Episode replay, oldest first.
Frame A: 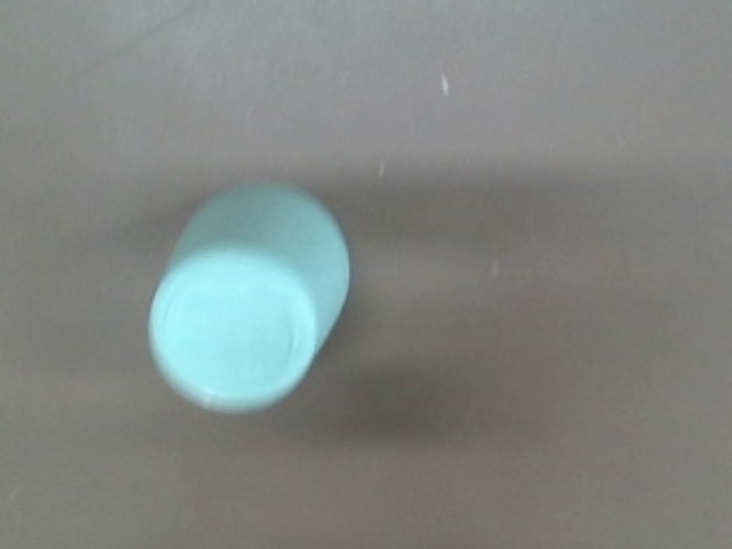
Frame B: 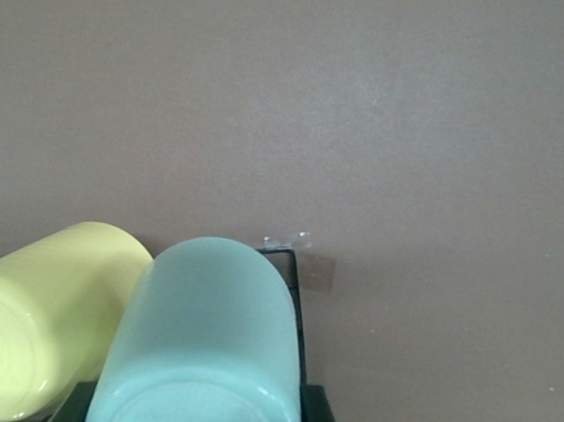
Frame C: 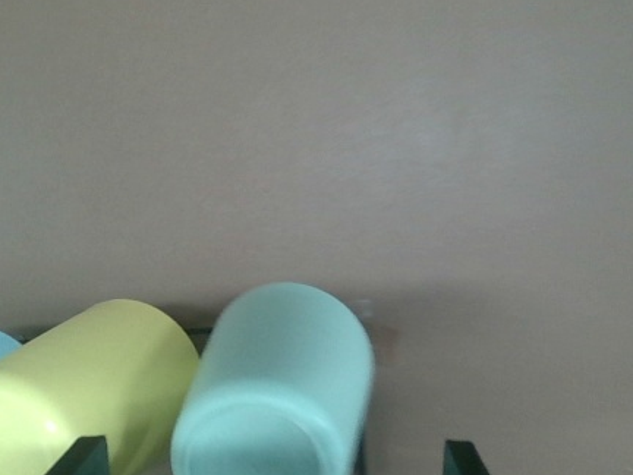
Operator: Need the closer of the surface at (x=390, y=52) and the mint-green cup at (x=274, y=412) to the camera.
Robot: mint-green cup at (x=274, y=412)
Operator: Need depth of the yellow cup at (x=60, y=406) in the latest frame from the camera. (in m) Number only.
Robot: 0.183
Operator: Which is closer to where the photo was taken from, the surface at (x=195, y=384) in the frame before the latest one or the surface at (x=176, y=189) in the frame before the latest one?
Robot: surface at (x=195, y=384) in the frame before the latest one
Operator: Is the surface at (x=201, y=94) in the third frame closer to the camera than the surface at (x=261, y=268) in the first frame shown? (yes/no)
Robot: No.
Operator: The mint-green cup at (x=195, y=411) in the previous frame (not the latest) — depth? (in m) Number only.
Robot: 0.115
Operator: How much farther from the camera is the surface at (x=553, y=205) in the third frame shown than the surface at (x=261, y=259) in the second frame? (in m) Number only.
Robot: 0.130
